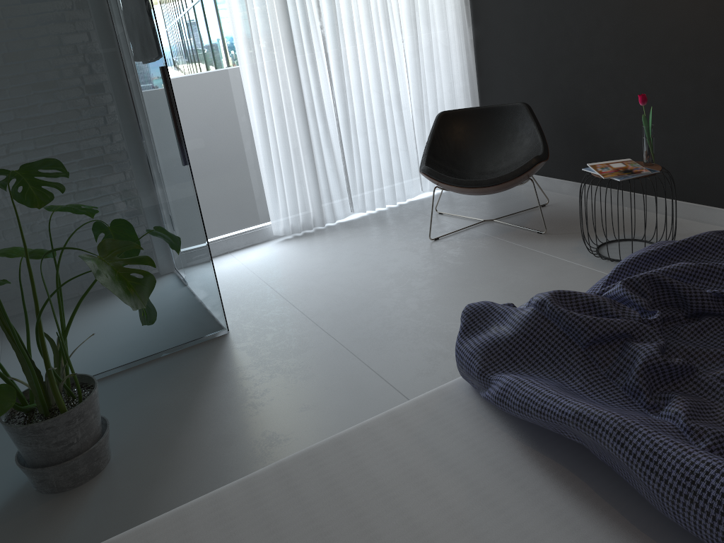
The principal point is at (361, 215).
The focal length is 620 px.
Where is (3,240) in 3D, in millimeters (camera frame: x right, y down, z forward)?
(-1428, 97, 2491)

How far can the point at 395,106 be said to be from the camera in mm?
4530

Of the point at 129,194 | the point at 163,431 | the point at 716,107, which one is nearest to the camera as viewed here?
the point at 163,431

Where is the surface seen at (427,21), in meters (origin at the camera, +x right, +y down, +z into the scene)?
(0.47, -1.40, 4.49)

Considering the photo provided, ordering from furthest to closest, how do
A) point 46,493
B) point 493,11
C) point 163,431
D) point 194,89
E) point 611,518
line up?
point 493,11 > point 194,89 > point 163,431 > point 46,493 > point 611,518

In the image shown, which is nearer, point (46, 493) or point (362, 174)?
point (46, 493)

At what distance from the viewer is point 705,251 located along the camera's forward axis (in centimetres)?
162

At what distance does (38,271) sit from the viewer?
2.57 meters

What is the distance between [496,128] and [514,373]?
2.98 meters

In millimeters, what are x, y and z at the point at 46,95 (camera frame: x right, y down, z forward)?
(-1248, -474, 2469)

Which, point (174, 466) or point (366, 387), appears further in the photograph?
point (366, 387)

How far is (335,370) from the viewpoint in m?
2.53

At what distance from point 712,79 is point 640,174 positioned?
72 centimetres

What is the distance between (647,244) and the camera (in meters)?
3.26

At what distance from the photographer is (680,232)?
335cm

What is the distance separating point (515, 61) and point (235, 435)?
3259 millimetres

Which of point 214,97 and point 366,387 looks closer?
point 366,387

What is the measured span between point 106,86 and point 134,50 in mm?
190

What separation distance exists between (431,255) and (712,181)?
155cm

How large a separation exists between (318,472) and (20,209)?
184 cm

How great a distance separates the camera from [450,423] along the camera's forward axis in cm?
138

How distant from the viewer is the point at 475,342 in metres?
1.45

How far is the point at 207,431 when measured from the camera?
2.26 meters
